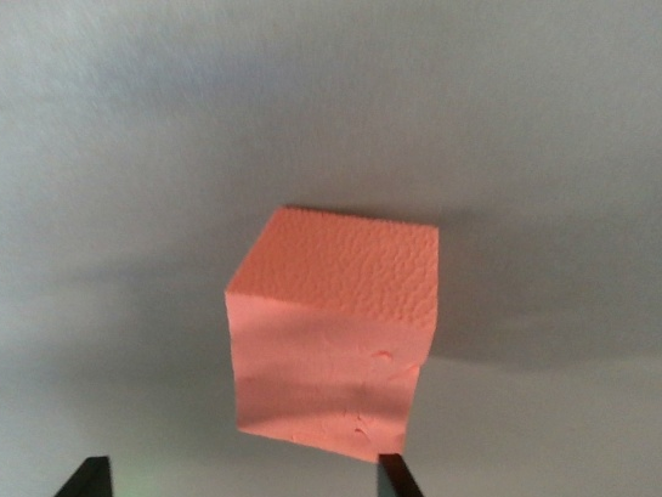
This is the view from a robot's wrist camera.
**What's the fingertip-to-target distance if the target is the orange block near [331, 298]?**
~7.1 cm

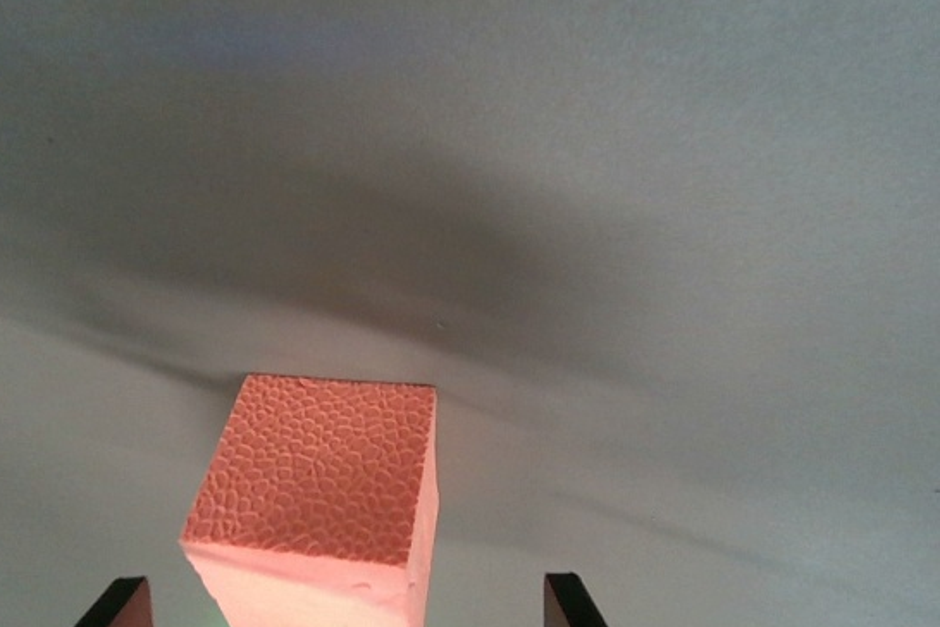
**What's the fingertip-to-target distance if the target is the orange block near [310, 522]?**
~1.8 cm

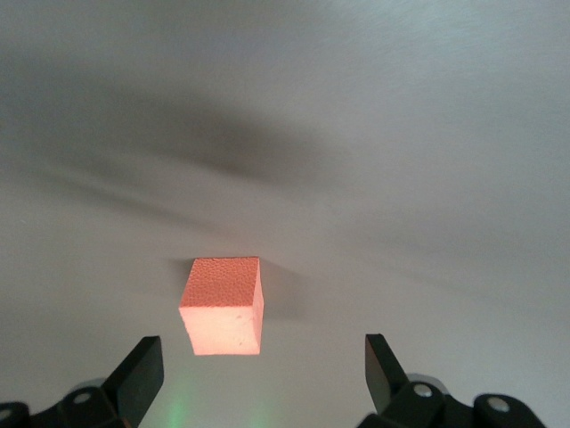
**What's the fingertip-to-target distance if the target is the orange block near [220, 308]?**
~11.0 cm

